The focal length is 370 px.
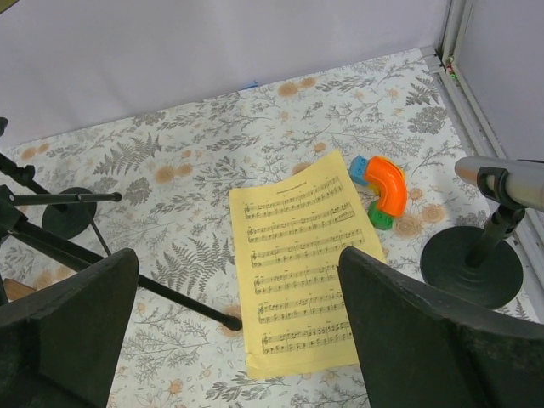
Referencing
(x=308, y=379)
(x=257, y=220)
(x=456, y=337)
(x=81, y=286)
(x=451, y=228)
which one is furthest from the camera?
(x=257, y=220)

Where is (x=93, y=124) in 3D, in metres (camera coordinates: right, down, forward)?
(-0.409, -0.182, 0.807)

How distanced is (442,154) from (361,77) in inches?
8.65

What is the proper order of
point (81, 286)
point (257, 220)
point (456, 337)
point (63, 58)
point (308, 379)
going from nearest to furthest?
point (456, 337) < point (81, 286) < point (308, 379) < point (257, 220) < point (63, 58)

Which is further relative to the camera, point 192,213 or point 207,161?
point 207,161

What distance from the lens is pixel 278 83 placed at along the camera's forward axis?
745mm

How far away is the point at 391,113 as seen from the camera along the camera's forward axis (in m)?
0.648

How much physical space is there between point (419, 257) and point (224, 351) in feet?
0.966

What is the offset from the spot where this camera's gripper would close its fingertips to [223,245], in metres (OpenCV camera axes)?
(-0.065, 0.046, 0.435)

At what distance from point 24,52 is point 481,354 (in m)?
0.814

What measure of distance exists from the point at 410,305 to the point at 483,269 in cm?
44.9

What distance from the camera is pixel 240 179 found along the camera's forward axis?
642 mm

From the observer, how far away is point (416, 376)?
87 millimetres

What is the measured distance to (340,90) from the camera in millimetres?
701

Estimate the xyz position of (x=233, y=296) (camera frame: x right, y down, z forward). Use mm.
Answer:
(-58, 136, 538)

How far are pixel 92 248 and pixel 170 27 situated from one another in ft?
1.368

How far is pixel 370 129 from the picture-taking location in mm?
641

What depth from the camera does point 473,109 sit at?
0.635m

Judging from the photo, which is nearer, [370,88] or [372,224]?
[372,224]

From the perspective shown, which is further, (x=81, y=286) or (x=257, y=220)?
(x=257, y=220)

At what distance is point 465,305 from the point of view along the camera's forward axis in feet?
0.297

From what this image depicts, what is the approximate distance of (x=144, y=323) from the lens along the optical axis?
0.542 m

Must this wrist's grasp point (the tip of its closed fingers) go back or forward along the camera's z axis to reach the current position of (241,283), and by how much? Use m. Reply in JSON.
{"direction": "forward", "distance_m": 0.395}

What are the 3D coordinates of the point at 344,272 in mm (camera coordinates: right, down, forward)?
(28, 26, 145)

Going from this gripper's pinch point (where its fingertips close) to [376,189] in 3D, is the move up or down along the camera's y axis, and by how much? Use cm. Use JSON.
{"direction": "up", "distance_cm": 4.1}

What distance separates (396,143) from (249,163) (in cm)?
24.7

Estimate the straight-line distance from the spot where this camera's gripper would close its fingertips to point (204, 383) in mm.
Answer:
408
